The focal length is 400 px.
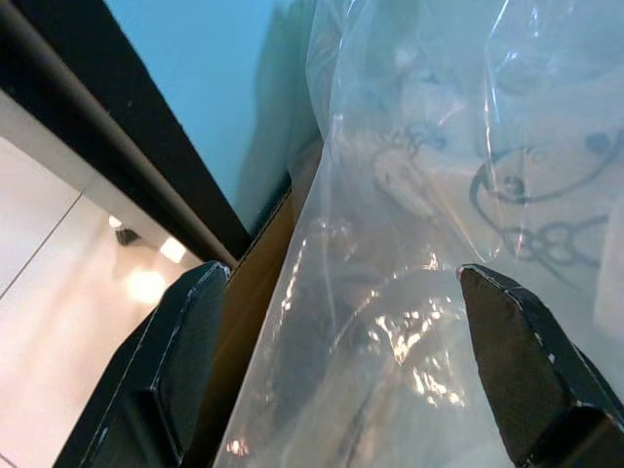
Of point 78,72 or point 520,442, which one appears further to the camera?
point 78,72

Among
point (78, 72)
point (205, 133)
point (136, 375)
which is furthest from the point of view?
point (205, 133)

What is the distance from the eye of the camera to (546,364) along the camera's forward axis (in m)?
0.072

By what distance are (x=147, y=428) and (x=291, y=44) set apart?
24.0 cm

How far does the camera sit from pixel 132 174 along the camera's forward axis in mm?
206

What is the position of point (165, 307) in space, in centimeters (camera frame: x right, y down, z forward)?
(-3.1, 1.6, 8.3)

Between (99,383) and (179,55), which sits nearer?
(99,383)

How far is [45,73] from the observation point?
0.473ft

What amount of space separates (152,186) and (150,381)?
171 millimetres

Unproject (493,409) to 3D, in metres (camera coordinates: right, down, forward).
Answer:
(0.044, 0.043, 0.097)

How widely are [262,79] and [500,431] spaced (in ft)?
0.732

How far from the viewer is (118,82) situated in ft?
0.512

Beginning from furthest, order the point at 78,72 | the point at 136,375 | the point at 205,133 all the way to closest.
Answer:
the point at 205,133, the point at 78,72, the point at 136,375

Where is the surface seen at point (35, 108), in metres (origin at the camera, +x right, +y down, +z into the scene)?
(-0.117, -0.052, 0.165)

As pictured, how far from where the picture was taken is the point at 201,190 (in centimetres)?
23.7

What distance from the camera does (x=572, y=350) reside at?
7.4cm

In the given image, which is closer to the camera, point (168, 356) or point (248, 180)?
point (168, 356)

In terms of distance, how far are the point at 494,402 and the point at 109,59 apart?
0.168 meters

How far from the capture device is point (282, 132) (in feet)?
0.935

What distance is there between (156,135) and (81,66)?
0.162ft

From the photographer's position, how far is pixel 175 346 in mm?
72

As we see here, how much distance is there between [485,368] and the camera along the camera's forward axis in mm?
97
